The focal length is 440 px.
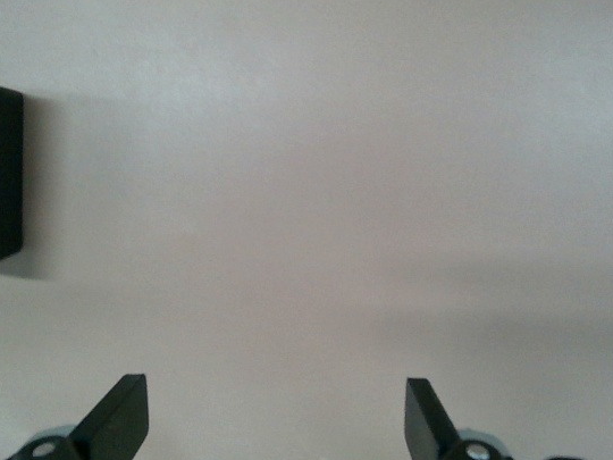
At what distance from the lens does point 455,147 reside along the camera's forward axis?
0.541m

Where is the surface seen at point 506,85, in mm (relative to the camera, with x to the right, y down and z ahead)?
(241, -174, 522)

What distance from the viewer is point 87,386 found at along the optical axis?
0.652 meters

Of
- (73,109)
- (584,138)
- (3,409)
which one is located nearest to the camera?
(584,138)

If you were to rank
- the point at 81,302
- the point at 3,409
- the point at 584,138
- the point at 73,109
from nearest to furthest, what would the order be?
the point at 584,138
the point at 73,109
the point at 81,302
the point at 3,409

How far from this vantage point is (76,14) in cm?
55.5

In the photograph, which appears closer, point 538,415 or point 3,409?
point 538,415

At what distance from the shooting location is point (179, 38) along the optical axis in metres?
0.548

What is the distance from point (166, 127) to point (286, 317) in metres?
0.298

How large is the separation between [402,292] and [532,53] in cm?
33.1

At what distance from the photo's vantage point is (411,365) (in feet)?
1.961

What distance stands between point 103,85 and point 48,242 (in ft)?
0.764

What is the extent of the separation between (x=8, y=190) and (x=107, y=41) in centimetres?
23.4

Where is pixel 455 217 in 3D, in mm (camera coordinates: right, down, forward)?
(190, -16, 556)

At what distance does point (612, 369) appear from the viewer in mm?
571

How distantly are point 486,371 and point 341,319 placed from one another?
0.684ft

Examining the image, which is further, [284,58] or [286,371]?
[286,371]

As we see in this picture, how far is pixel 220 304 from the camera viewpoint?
609 mm

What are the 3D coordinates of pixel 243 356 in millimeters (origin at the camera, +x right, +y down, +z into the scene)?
(-89, 177, 620)

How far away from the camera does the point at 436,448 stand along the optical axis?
0.114 metres

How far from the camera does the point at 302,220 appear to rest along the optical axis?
0.576m

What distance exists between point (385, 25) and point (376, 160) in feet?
0.528

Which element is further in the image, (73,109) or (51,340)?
(51,340)
